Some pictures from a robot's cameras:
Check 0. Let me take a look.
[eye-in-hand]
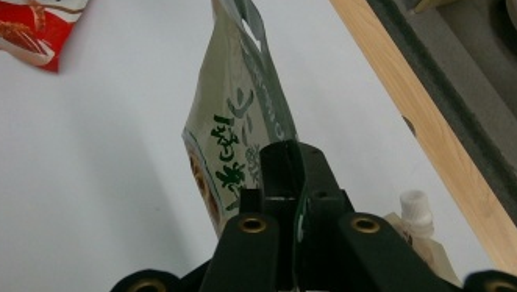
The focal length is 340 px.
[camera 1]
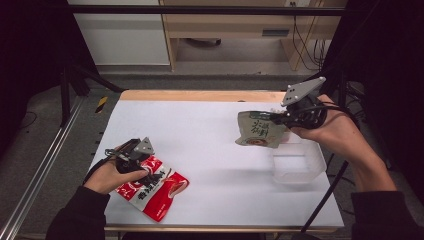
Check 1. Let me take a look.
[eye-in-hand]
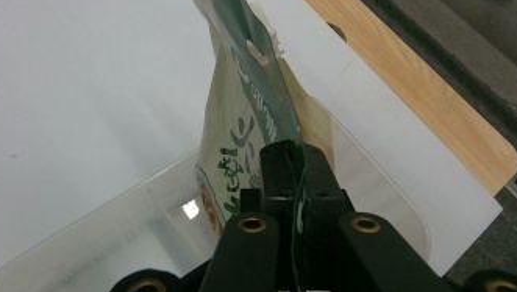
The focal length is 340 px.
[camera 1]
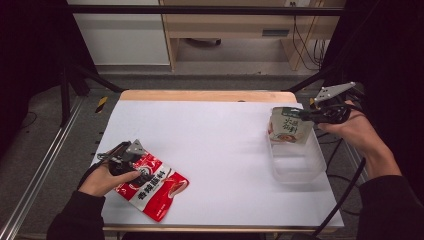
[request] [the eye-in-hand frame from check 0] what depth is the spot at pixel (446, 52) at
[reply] 146cm.
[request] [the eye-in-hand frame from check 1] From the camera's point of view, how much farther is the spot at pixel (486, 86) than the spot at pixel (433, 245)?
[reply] 96cm.
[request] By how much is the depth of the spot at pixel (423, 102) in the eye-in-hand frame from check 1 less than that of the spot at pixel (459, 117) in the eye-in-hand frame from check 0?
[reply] 96cm.
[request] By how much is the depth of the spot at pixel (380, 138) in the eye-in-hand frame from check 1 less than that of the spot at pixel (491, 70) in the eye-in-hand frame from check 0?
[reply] 116cm.
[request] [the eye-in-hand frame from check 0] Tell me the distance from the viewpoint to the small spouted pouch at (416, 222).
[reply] 22cm.
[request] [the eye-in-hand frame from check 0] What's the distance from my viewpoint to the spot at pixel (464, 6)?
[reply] 161cm.
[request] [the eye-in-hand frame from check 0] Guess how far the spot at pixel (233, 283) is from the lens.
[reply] 5cm.
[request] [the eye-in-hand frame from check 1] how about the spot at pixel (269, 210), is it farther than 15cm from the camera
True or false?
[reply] False.
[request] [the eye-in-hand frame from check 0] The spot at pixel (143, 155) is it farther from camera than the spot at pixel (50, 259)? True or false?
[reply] True.
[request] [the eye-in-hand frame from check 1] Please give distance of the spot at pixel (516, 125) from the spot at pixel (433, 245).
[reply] 119cm.
